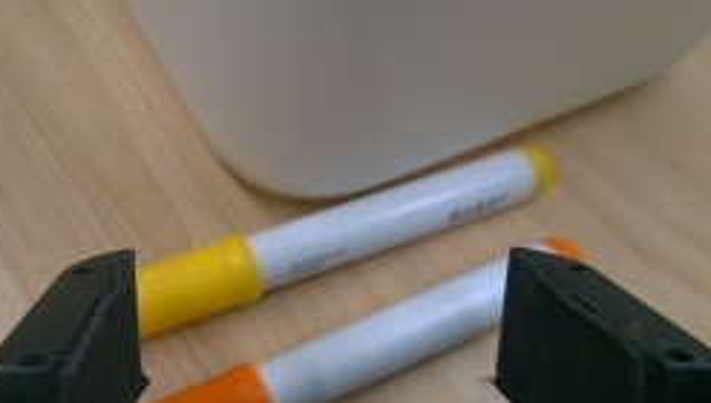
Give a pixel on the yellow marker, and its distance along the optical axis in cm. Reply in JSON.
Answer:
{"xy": [335, 237], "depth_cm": 15.5}

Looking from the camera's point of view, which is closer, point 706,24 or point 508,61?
point 508,61

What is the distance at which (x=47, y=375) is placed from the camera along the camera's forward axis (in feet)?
0.198

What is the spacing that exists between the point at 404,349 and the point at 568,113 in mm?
108

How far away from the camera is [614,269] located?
182 mm

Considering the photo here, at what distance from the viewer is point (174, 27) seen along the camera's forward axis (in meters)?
0.148

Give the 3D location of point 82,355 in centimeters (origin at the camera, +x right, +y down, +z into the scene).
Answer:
(-3.1, 1.7, 6.7)

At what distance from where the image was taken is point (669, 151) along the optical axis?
0.688ft

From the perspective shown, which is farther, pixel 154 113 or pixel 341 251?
pixel 154 113

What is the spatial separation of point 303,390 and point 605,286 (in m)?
0.069

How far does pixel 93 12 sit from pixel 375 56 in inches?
5.14

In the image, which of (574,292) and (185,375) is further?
(185,375)

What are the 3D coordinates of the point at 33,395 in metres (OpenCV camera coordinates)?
(-0.034, 0.020, 0.060)

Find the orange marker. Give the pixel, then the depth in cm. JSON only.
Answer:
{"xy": [335, 367], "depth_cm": 13.7}

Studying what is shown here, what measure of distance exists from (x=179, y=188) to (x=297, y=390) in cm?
7.0

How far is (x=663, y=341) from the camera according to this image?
2.94 inches

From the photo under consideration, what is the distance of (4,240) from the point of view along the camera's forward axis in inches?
6.09

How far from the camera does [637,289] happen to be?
17.9 cm

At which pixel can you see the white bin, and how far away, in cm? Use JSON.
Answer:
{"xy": [436, 18], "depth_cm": 12.0}

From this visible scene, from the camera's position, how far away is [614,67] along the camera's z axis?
0.185 metres
